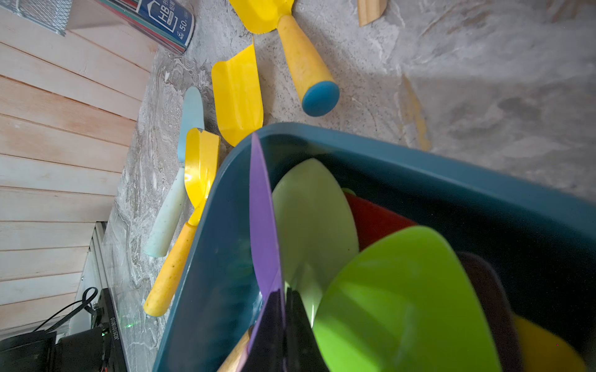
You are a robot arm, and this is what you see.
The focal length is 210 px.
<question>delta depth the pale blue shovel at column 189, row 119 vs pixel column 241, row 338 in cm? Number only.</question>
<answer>9.3</answer>
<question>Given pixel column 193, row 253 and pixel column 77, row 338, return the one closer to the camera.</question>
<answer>pixel column 193, row 253</answer>
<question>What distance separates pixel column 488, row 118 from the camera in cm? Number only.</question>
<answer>10.1</answer>
